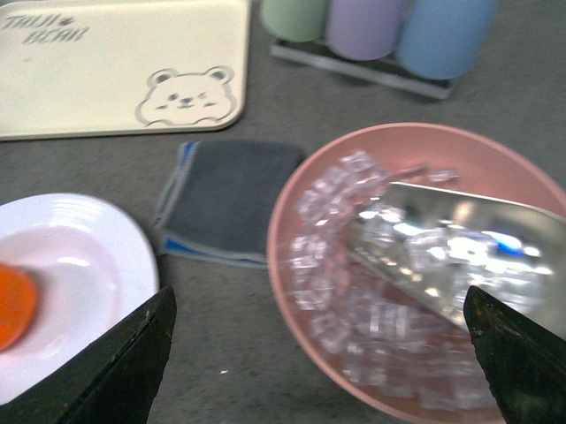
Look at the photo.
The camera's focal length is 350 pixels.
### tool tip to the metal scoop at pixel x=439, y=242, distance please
16.4 cm

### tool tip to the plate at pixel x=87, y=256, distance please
28.7 cm

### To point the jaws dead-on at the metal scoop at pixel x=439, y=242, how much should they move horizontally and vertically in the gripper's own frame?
right by 9.5 cm, down by 6.2 cm

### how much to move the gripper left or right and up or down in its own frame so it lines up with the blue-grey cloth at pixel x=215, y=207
left by 7.4 cm, down by 9.2 cm

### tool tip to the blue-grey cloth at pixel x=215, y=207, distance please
25.1 cm

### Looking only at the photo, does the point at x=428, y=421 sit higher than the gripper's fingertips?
no

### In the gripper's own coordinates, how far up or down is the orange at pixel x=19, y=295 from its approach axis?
down by 12.6 cm

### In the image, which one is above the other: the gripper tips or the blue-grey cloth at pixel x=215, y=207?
the blue-grey cloth at pixel x=215, y=207

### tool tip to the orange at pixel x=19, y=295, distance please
28.7 cm

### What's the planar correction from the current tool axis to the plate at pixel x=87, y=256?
left by 18.7 cm, down by 12.2 cm

